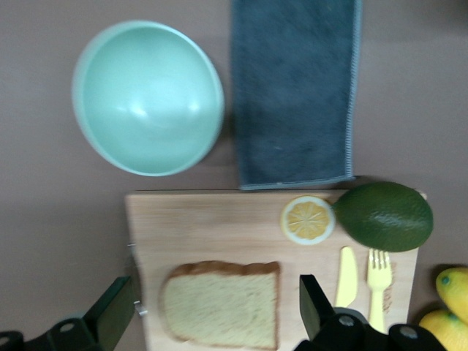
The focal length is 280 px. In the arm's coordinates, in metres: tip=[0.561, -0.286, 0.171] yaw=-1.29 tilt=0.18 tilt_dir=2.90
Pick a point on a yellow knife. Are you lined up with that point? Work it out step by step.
Yellow knife: pixel (346, 292)
Going straight down, the gripper lands at: (236, 193)
Error right in the picture: about 0.131 m
Error up in the picture: about -0.123 m
Picture right, in the arm's axes = (cos(yaw), sin(yaw)) = (cos(-1.29), sin(-1.29)) = (0.277, -0.961)
Picture up, in the arm's axes = (-sin(yaw), cos(yaw)) = (0.961, 0.277)
Move = error right * picture right + error up * picture up = 0.131 * (0.277, -0.961) + (-0.123) * (0.961, 0.277) = (-0.082, -0.160) m
Goal = tip + move = (0.561, -0.286) + (-0.082, -0.160) = (0.479, -0.446) m
Length of the move = sqrt((-0.082)^2 + (-0.160)^2) = 0.180 m
Lined up (within 0.02 m)? 0.180 >= 0.02, so no
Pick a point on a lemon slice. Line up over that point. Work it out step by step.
Lemon slice: pixel (308, 217)
Going straight down, the gripper lands at: (236, 193)
Error right in the picture: about 0.079 m
Error up in the picture: about -0.026 m
Picture right, in the arm's axes = (cos(yaw), sin(yaw)) = (cos(-1.29), sin(-1.29)) = (0.277, -0.961)
Picture up, in the arm's axes = (-sin(yaw), cos(yaw)) = (0.961, 0.277)
Move = error right * picture right + error up * picture up = 0.079 * (0.277, -0.961) + (-0.026) * (0.961, 0.277) = (-0.003, -0.083) m
Goal = tip + move = (0.561, -0.286) + (-0.003, -0.083) = (0.558, -0.369) m
Length of the move = sqrt((-0.003)^2 + (-0.083)^2) = 0.083 m
Lined up to begin with (within 0.02 m)? 0.083 >= 0.02, so no
